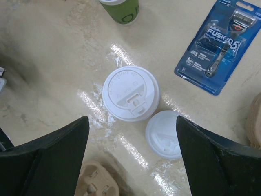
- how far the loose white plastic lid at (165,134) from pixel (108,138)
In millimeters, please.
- That's roughly 131 mm.
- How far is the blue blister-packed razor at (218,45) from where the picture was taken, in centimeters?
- It's roughly 31.5 cm from the lens.
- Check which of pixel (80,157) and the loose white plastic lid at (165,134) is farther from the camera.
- The loose white plastic lid at (165,134) is further away.
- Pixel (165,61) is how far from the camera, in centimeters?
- 35.2 cm, roughly.
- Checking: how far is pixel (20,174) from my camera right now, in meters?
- Maybe 0.060 m.
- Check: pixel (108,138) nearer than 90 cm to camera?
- Yes.
